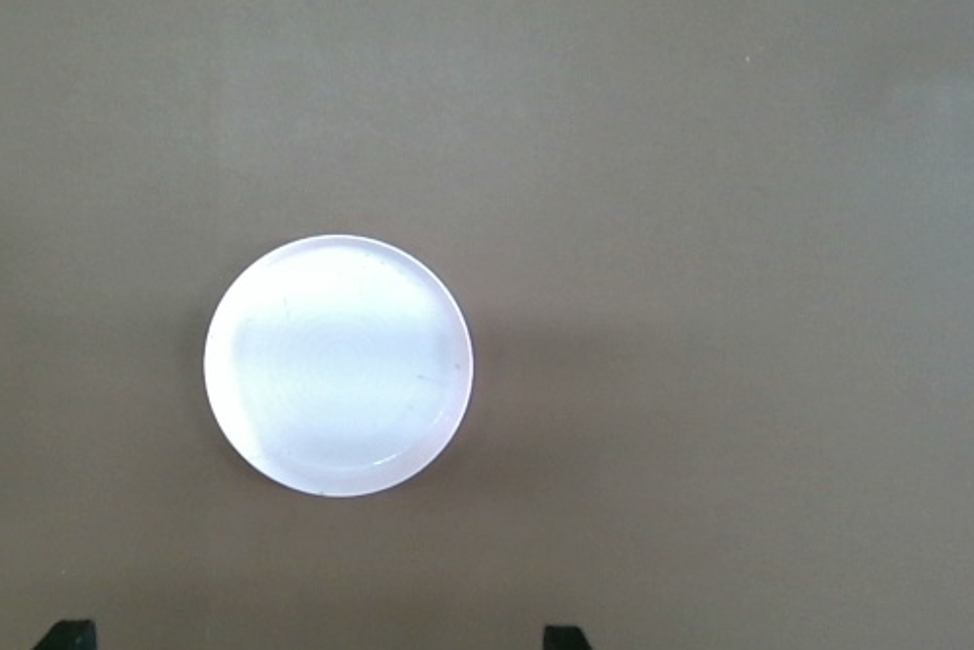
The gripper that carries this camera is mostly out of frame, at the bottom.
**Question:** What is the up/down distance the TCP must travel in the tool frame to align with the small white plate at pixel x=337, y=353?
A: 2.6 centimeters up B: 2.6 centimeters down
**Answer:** A

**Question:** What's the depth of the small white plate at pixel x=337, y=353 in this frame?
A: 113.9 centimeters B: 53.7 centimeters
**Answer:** B

